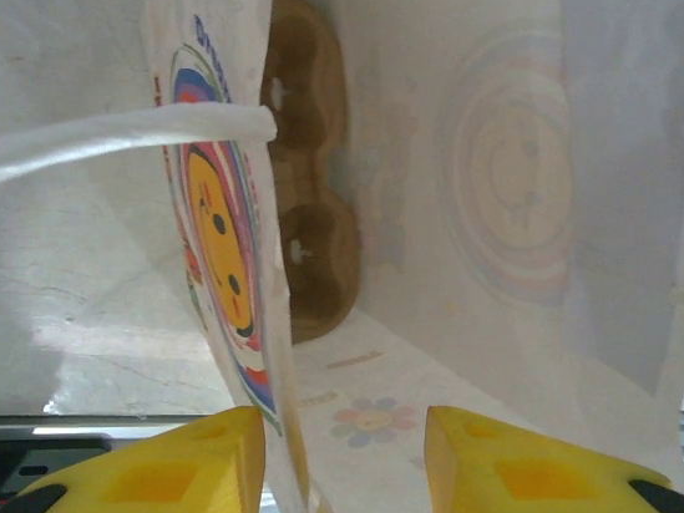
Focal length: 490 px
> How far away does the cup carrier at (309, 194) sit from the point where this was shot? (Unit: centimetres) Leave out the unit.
31.1
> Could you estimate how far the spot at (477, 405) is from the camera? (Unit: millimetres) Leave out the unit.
230
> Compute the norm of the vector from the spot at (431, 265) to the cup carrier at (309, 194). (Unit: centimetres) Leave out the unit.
9.4
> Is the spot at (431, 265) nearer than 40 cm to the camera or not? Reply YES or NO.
YES
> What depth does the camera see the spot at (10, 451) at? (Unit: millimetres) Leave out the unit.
308
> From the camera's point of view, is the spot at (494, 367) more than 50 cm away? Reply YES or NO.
NO
